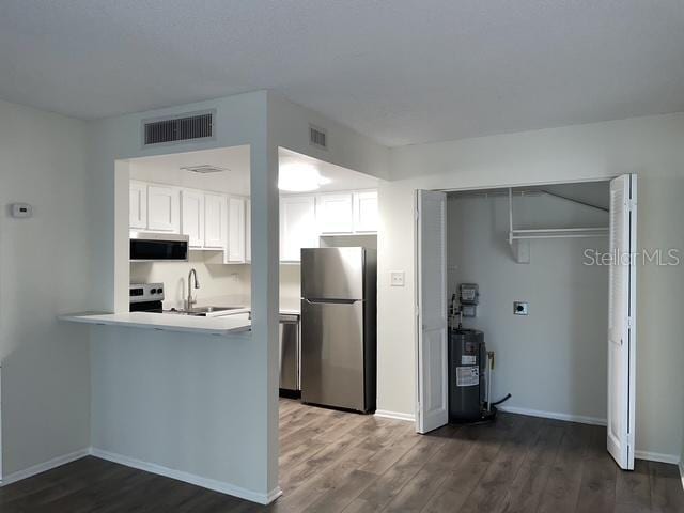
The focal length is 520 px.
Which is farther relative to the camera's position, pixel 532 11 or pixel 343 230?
pixel 343 230

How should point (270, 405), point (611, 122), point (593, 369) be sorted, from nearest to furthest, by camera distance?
1. point (270, 405)
2. point (611, 122)
3. point (593, 369)

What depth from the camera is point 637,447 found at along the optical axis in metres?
3.76

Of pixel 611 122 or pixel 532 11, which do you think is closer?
pixel 532 11

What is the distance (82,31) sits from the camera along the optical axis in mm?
2279

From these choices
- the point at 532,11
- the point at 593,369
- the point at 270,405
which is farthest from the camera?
the point at 593,369

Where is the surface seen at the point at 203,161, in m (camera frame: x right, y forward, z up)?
(-1.00, 3.73, 0.68)

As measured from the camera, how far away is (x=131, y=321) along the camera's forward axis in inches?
129

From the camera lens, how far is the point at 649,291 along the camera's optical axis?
3705mm

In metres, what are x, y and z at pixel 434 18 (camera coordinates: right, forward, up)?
(0.38, 2.13, 0.98)

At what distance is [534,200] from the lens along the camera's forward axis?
15.7 feet

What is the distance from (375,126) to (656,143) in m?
2.01

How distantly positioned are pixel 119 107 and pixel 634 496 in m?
4.10

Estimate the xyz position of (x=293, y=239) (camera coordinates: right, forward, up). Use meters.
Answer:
(-0.53, 5.65, 0.18)

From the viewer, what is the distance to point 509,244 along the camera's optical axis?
16.1 feet

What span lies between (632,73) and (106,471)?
408cm

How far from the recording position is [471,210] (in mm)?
5082

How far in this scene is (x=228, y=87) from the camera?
3.02m

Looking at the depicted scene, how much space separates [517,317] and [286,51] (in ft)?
11.2

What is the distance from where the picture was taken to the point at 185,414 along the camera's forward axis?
3.42 m

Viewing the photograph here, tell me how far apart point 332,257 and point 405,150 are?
1202 mm

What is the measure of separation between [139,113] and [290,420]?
2845 mm

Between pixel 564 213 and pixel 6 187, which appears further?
pixel 564 213
